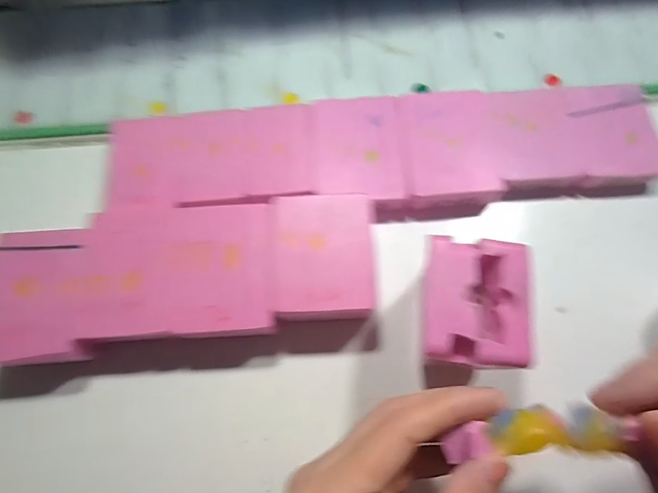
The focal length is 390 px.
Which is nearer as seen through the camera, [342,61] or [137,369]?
[137,369]

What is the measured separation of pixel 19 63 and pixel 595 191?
0.423 meters

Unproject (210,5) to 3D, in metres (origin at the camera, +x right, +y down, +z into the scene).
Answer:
(-0.094, -0.193, 0.318)

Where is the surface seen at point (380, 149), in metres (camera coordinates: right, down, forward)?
(0.034, -0.062, 0.247)

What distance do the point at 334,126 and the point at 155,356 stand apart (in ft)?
0.587

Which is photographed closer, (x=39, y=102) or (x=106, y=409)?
(x=106, y=409)

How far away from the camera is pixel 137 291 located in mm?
216

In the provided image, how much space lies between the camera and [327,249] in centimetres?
21.7

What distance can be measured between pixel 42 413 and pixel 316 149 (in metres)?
0.223

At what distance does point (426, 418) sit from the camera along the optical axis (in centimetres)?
14.2

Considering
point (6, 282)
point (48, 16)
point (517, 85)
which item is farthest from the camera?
point (48, 16)

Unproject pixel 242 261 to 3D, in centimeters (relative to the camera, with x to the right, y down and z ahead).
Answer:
(-4.7, 0.8, 21.9)

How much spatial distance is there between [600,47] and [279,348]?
0.317 m

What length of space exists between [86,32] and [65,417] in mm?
282

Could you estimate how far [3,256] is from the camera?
23.0 cm

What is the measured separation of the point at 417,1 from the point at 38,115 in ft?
0.981

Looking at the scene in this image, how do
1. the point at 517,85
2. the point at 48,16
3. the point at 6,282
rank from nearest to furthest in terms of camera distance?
the point at 6,282 → the point at 517,85 → the point at 48,16

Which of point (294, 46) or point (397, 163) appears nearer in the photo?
point (397, 163)

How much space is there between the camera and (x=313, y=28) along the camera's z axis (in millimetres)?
302

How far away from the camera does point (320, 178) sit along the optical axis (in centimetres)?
24.7

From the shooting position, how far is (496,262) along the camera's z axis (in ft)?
0.562

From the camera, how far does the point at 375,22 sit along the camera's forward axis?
0.994 feet

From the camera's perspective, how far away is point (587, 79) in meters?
0.274
